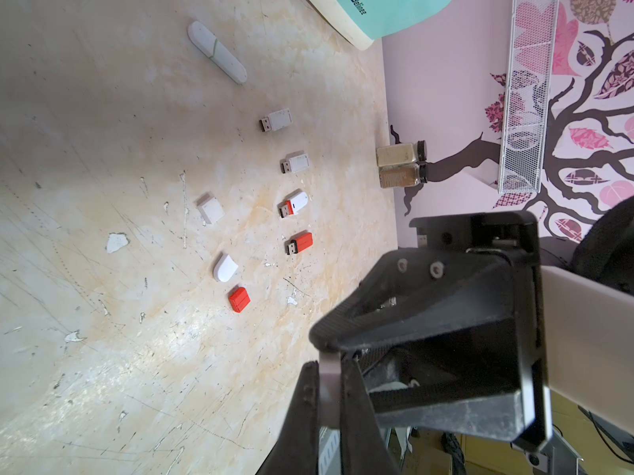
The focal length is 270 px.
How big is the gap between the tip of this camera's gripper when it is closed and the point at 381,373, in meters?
0.053

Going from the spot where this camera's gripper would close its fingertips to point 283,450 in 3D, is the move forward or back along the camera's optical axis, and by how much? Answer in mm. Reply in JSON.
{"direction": "back", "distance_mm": 35}

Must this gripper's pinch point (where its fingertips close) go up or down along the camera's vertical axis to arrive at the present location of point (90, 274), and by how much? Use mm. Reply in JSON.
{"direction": "up", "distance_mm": 26}

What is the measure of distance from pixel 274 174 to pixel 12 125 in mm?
202

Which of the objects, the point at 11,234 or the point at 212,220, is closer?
the point at 11,234

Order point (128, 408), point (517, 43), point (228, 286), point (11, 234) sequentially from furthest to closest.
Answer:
point (517, 43), point (228, 286), point (128, 408), point (11, 234)

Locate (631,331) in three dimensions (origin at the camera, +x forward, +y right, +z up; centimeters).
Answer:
(9.3, 11.3, -3.2)

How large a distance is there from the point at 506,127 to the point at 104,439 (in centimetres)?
83.3

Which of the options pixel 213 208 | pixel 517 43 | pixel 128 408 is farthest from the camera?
pixel 517 43

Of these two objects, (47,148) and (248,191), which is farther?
(248,191)

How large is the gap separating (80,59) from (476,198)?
79.9 centimetres

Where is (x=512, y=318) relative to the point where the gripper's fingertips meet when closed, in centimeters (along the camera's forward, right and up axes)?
(1.1, 7.7, 1.6)

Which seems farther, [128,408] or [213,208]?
[213,208]

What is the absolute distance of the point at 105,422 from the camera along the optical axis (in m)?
0.177

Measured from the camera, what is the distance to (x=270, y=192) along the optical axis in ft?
0.998

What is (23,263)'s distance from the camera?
144mm

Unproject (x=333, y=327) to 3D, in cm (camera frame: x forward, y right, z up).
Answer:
(10.0, 0.6, -3.1)

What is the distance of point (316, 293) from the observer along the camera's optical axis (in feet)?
1.296

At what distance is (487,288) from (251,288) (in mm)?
227

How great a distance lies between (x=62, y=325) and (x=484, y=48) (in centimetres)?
83.6

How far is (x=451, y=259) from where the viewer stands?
0.114 meters

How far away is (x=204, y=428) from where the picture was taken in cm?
23.9

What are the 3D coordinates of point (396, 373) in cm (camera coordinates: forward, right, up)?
(14.8, 4.4, -7.0)

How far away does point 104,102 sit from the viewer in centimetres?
17.0

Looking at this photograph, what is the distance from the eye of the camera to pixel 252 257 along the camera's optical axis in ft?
0.931

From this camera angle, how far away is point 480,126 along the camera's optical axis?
2.143 ft

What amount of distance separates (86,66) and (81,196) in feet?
0.242
